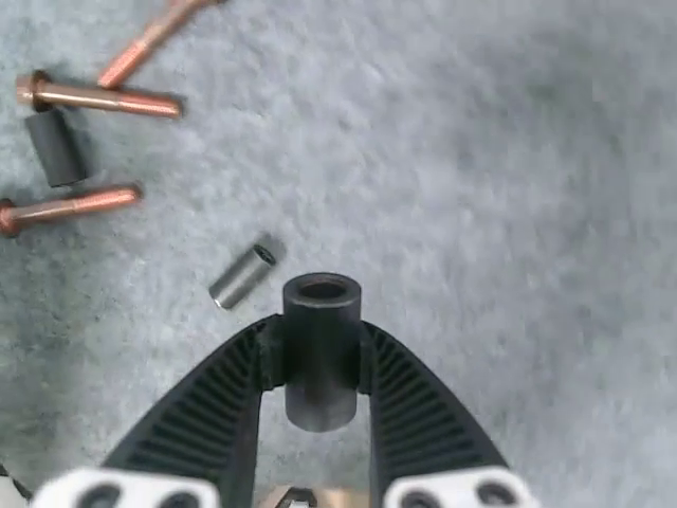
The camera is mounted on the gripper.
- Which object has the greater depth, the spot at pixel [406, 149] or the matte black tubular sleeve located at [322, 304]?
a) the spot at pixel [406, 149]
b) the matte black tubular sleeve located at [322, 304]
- a
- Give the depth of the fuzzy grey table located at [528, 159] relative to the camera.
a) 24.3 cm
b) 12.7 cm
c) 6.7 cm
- a
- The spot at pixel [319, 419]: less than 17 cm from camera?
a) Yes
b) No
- a
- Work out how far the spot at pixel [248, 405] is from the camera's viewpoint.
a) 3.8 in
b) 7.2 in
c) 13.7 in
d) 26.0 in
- a
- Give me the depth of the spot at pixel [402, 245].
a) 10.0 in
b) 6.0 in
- a
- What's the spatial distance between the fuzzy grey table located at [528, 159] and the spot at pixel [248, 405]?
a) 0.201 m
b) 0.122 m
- a
